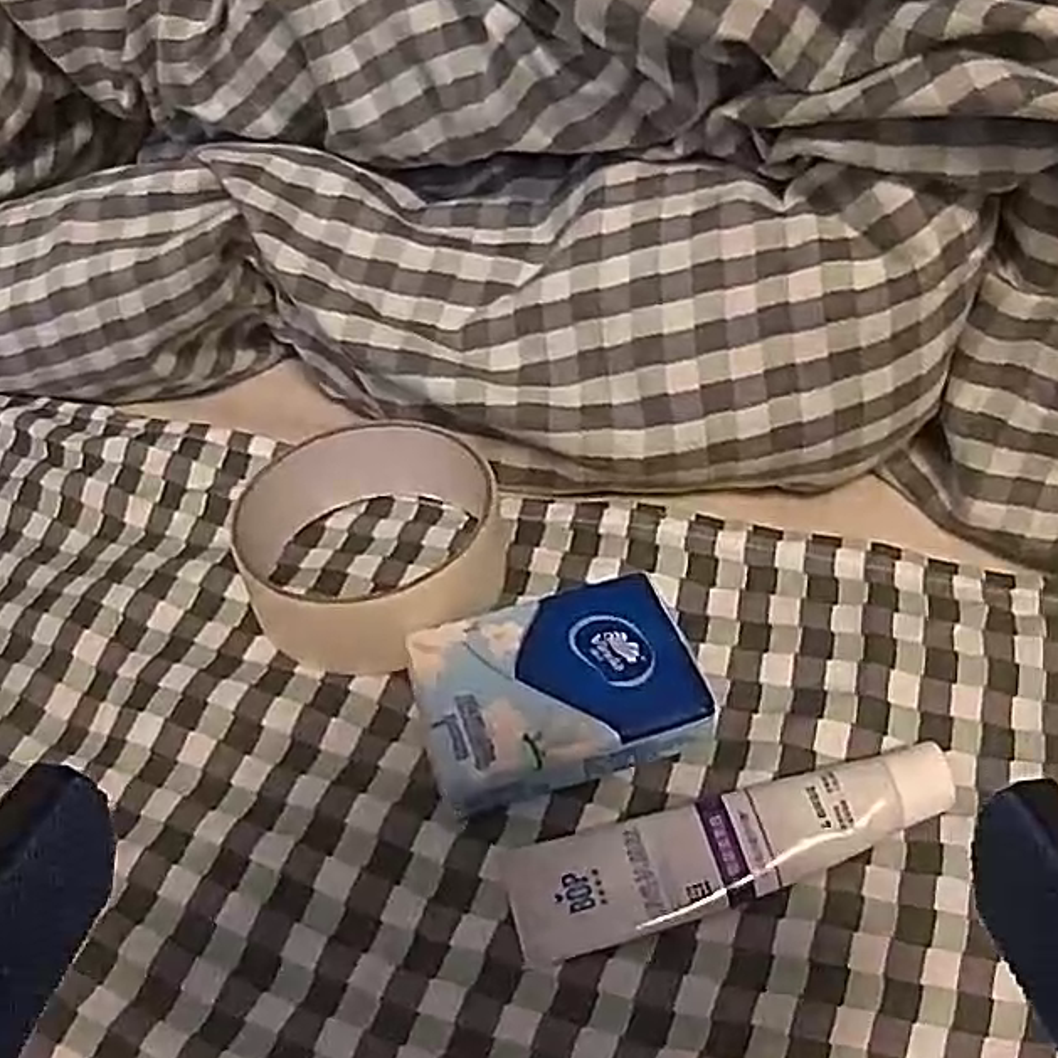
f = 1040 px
The blue tissue pack measures 7.4 cm across.
The Euclidean distance from the blue tissue pack at pixel (562, 688) to the white tape roll at pixel (318, 476) measures 12.2 cm.
